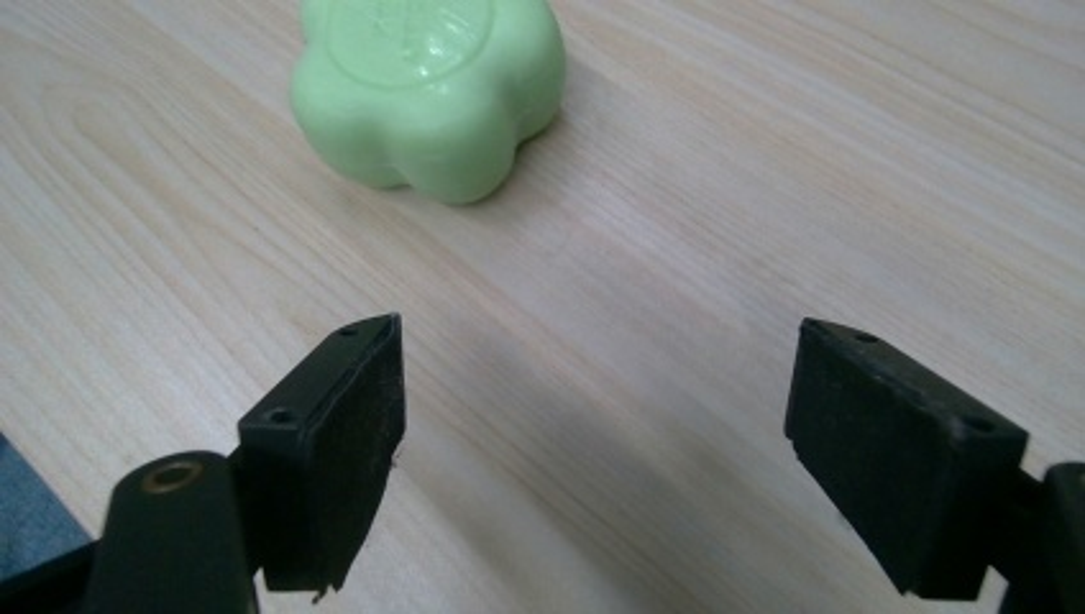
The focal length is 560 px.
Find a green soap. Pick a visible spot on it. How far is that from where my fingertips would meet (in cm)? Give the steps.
Where the fingertips would meet: pixel (585, 339), depth: about 11.2 cm
Green soap: pixel (426, 88), depth: about 11.9 cm
Forward = object depth - fingertip depth = 11.9 - 11.2 = 0.7 cm
Right of the fingertips: about -3.3 cm
Down from the fingertips: about -5.3 cm
Straight-line distance = sqrt(forward^2 + right^2 + down^2) = sqrt(0.7^2 + (-3.3)^2 + (-5.3)^2) = 6.3 cm
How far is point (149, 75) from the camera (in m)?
0.168
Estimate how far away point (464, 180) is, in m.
0.130
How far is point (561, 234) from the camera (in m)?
0.144
